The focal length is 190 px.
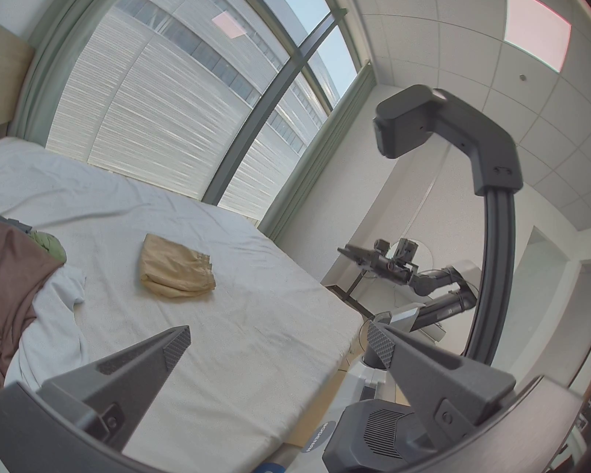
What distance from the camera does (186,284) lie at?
0.50 m

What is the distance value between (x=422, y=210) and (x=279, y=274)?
2.46 meters

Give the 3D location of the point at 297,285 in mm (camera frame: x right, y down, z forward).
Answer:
(12, 277, 1065)

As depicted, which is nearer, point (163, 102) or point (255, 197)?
point (163, 102)

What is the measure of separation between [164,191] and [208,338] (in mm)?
1120

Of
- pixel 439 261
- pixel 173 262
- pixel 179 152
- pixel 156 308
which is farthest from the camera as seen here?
pixel 439 261

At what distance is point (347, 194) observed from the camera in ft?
7.28

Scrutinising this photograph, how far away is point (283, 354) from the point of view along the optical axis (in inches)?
20.49

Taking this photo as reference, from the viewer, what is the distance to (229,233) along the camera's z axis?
1.19m

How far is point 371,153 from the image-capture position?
2163 mm

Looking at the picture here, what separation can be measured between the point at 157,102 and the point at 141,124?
18.1 cm

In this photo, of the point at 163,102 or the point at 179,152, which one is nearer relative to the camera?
the point at 163,102

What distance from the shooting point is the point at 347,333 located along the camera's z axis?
88.0cm

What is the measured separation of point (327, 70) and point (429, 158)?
1.94m

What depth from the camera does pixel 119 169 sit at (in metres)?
0.92

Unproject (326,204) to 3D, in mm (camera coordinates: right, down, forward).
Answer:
(377, -386, 2302)

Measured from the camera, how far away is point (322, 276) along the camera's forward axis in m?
2.22

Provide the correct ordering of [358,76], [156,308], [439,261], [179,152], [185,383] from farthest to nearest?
[439,261] > [358,76] > [179,152] > [156,308] > [185,383]

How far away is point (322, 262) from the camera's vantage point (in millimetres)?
2243

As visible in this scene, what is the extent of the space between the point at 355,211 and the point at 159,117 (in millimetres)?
2086

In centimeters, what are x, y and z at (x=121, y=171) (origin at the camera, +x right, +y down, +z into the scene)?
(-116.5, -44.4, 93.4)

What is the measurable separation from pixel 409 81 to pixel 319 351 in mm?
3158

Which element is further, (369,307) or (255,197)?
(369,307)
